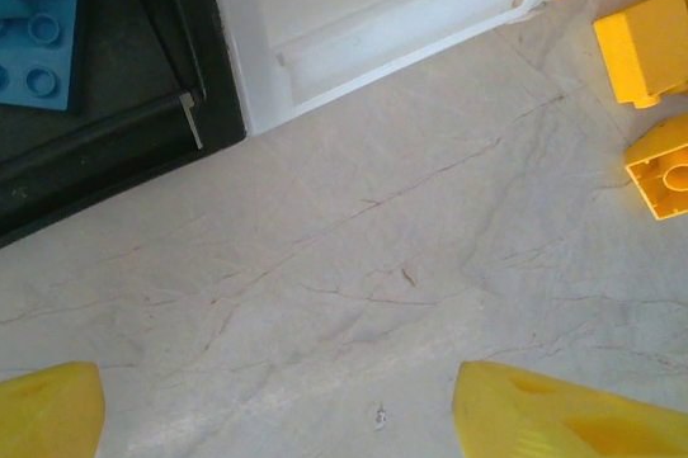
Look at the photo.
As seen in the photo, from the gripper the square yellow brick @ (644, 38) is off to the right.
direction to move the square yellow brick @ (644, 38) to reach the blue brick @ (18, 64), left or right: left
